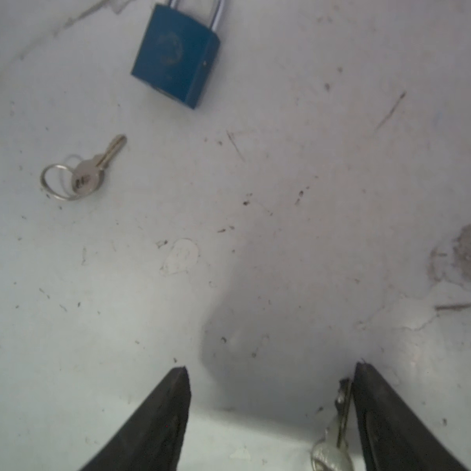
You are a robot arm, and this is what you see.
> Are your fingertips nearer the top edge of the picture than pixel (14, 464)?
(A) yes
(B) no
(A) yes
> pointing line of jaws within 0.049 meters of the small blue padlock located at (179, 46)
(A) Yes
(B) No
(B) No
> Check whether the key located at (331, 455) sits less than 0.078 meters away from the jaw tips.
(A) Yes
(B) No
(A) Yes
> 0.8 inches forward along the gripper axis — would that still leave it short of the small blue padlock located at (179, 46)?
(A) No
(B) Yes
(B) Yes
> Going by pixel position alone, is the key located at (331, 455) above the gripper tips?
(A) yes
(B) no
(B) no
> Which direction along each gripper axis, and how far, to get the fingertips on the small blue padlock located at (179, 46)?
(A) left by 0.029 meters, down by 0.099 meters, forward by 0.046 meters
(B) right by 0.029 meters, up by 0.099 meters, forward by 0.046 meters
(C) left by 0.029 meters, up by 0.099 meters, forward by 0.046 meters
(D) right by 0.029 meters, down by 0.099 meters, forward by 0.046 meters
(C) left by 0.029 meters, up by 0.099 meters, forward by 0.046 meters
